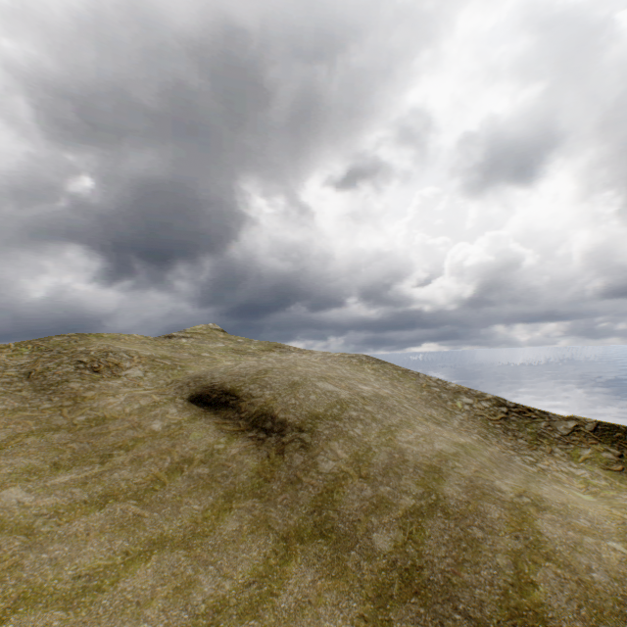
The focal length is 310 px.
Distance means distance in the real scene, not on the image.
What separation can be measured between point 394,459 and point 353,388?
896cm

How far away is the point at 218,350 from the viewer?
40000 millimetres

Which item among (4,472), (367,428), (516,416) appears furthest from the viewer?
(516,416)

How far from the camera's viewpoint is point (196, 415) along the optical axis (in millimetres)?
17766

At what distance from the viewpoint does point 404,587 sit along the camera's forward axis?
28.8ft

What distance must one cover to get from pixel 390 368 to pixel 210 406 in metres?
23.2

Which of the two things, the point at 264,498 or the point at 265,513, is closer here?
the point at 265,513

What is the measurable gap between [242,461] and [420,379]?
25.4 metres

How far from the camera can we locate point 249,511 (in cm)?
1135

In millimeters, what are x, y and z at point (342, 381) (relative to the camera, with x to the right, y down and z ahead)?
(2194, 5168, 23797)

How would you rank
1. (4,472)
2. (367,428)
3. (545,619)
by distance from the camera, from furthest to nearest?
(367,428) → (4,472) → (545,619)

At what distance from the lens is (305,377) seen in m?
21.5

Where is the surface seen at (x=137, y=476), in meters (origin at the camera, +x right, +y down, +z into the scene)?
(-7.08, 6.56, 12.62)

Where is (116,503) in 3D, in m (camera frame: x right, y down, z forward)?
(-6.96, 6.68, 11.05)

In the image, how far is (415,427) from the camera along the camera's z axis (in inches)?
750

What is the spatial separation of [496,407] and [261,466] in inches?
1031

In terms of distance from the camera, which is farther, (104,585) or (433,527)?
(433,527)

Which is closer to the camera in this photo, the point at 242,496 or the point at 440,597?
the point at 440,597

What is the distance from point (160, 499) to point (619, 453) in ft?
106

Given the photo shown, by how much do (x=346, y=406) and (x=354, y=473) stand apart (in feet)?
19.3

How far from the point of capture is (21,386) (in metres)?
18.9

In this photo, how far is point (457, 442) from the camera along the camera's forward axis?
18734 millimetres

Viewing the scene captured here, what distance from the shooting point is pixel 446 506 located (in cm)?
1134
